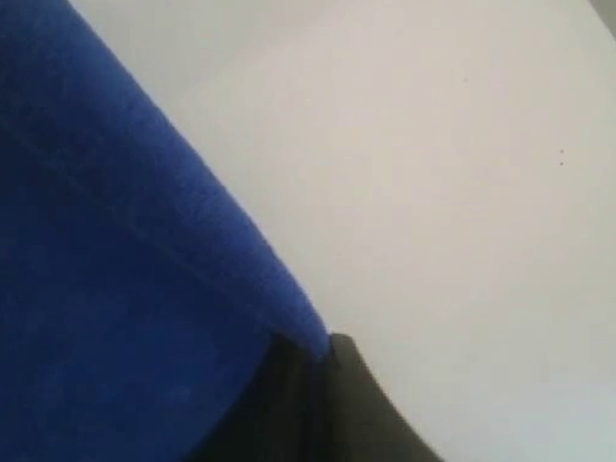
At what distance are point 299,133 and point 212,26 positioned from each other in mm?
52

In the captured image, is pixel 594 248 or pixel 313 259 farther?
pixel 594 248

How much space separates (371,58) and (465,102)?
0.050 m

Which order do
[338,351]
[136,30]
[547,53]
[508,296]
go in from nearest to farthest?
[338,351]
[136,30]
[508,296]
[547,53]

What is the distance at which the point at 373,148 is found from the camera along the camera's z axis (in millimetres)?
249

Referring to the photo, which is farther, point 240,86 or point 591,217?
point 591,217

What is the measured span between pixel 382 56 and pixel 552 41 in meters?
0.112

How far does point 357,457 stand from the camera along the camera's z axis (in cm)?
7.6

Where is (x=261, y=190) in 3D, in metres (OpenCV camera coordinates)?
(-0.017, -0.015, 0.223)

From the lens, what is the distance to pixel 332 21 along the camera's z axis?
25.7 centimetres

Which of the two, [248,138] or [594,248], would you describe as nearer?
[248,138]

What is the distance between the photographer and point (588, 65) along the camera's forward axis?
32.6 cm

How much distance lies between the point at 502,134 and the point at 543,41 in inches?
2.74

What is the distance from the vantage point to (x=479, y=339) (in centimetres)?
24.8

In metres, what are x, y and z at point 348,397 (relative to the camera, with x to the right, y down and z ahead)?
(0.006, 0.025, 0.091)

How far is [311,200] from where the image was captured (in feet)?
0.756

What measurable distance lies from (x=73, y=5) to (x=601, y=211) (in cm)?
25.2

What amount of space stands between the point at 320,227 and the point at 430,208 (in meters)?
0.053

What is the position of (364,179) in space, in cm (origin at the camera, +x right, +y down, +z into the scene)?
(2.3, -2.1, 24.3)

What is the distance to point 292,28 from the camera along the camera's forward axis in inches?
9.72

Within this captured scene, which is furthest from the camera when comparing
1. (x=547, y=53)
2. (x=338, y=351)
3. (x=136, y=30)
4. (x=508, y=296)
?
(x=547, y=53)

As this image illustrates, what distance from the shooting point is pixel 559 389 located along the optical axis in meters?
0.259

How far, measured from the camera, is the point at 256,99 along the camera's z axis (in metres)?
0.231
